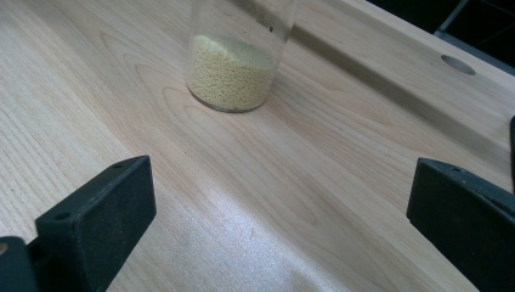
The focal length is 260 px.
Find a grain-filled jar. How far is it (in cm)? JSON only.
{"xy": [241, 27], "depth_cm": 13.3}
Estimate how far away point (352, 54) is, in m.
0.289
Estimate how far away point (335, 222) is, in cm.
13.6
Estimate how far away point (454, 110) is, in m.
0.261
